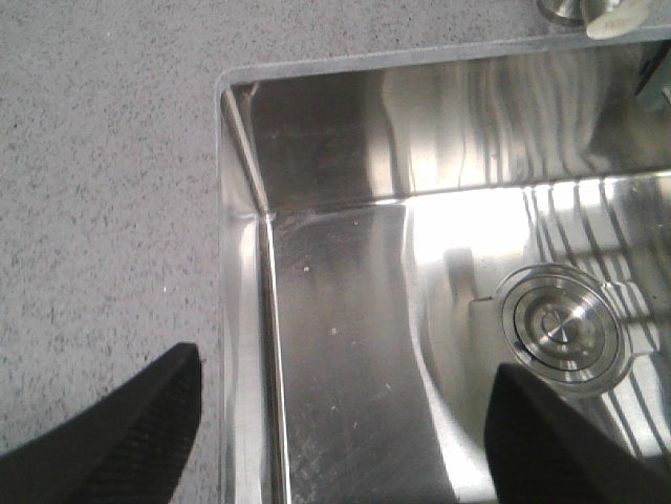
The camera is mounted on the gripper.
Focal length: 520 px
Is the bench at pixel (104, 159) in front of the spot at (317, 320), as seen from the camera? yep
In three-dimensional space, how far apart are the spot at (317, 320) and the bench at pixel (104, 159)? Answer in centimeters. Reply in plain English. Taking depth into account, the spot at (317, 320) and the bench at pixel (104, 159) are 25.4 centimeters apart.
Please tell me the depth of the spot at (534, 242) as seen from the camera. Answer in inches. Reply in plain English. Seen from the camera, the spot at (534, 242) lies at a depth of 22.1 inches.
